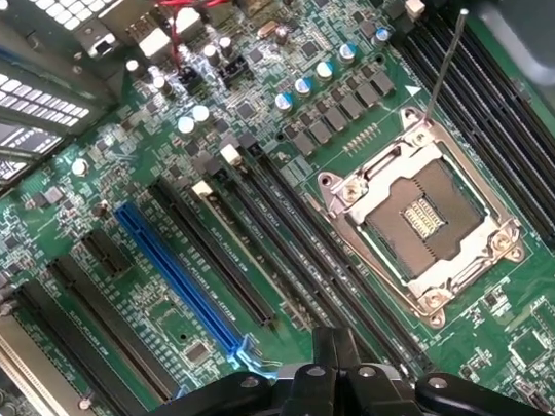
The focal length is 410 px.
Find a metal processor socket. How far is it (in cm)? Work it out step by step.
Pixel: (426, 219)
Edges: (373, 158), (474, 280)
Size in pixels = √((474 - 373)² + (280 - 158)²) = 158 px
Actual size ≈ 8.3 cm
Distance from the camera = focal length · actual size / size in pixels = 410 · 8.3 / 158 = 21.5 cm
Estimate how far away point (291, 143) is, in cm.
21.1
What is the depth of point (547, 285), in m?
0.218
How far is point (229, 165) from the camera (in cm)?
20.5
